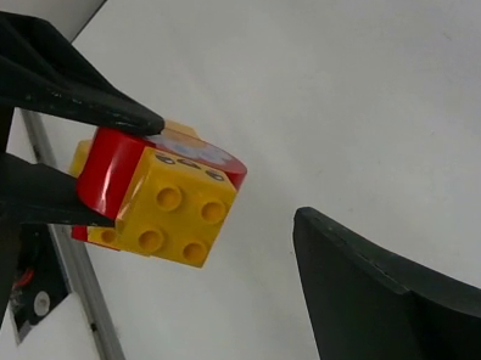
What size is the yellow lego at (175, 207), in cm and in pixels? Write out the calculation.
Physical span ≈ 3.5 cm
Opposite edges: (157, 255), (193, 162)
Span in the image = √((193 − 157)² + (255 − 162)²) = 100 px
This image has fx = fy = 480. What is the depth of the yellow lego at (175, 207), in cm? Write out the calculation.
Depth = focal length × physical span ÷ span in the image = 480 × 3.5 ÷ 100 = 16.8 cm
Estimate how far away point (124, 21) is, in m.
0.650
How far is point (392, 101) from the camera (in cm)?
39.1
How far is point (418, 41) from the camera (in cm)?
39.0
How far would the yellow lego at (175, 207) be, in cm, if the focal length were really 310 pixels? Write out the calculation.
Depth = focal length × physical span ÷ span in the image = 310 × 3.5 ÷ 100 = 10.8 cm
